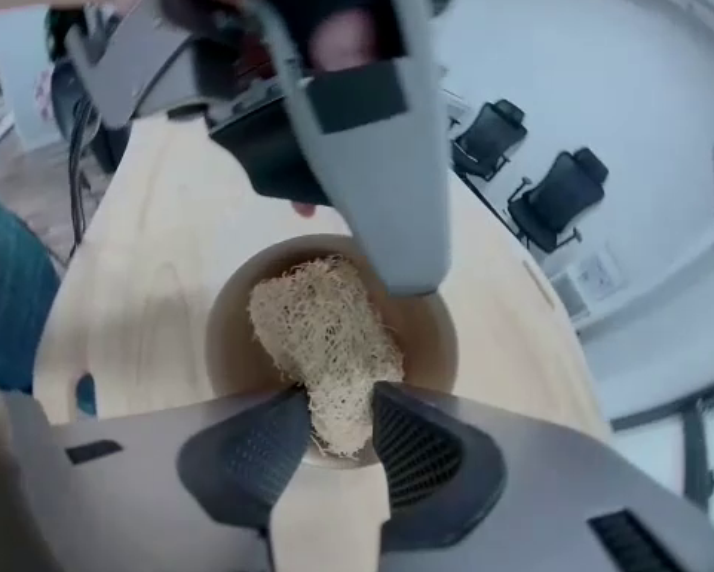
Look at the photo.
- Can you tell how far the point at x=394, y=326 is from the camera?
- About 120 mm.
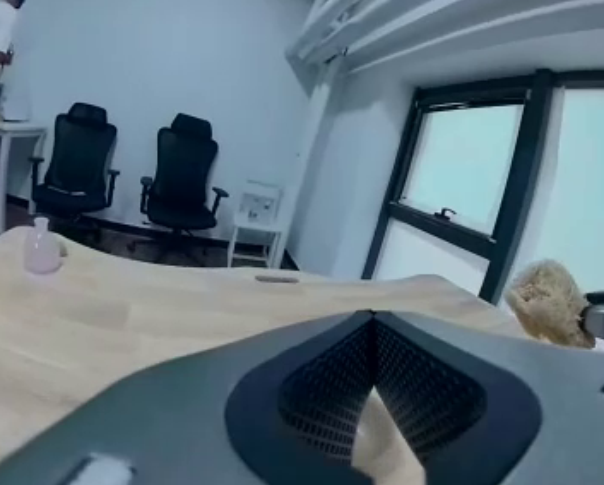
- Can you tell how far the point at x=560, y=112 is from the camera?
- About 672 mm.
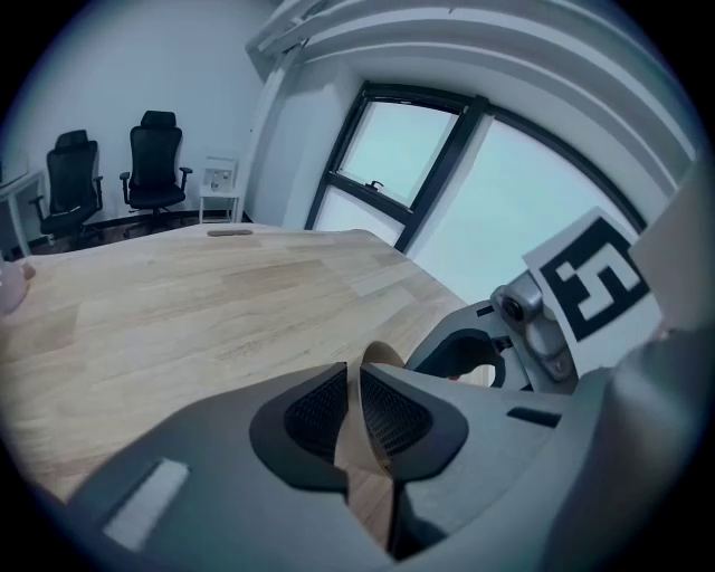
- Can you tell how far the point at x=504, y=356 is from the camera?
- About 86 mm.
